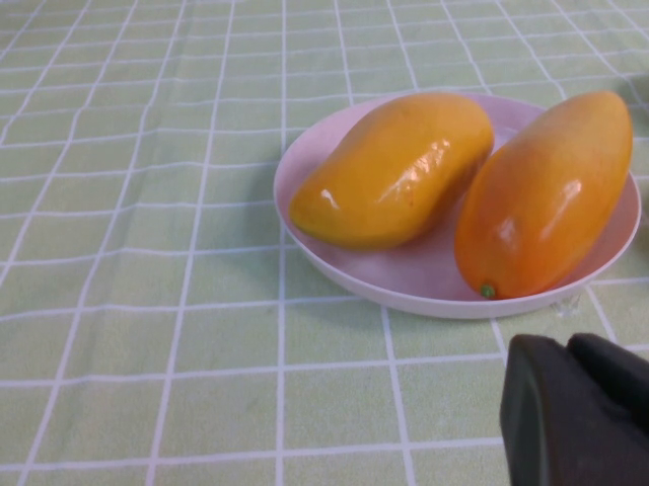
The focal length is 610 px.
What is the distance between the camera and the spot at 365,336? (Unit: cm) 26.8 cm
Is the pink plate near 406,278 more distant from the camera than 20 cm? yes
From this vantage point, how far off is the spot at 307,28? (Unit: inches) 20.2 in
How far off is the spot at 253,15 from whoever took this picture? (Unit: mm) 541 mm
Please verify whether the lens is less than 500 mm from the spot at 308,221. yes
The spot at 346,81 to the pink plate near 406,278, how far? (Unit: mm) 205 mm
